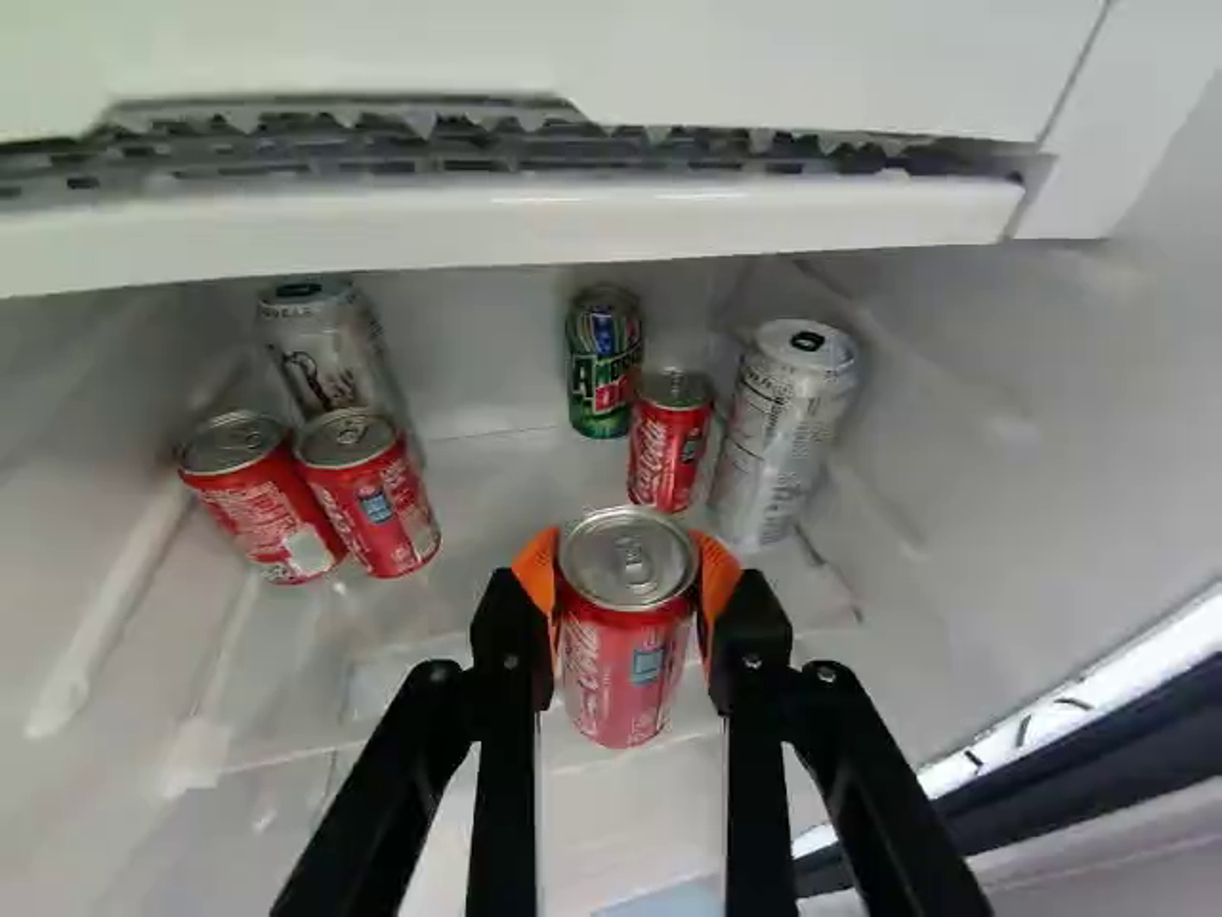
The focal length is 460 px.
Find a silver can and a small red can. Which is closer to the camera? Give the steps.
Silver can: at (327, 348), depth ≈ 26.9 cm
Small red can: at (669, 446), depth ≈ 31.4 cm
Comparison: 26.9 < 31.4
Closer to the camera: silver can
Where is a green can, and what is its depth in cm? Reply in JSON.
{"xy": [606, 365], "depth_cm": 36.7}
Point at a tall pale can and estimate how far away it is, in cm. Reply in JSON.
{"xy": [781, 436], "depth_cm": 25.8}
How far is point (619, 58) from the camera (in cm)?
8.3
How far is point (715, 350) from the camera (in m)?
0.44
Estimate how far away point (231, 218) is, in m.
0.09
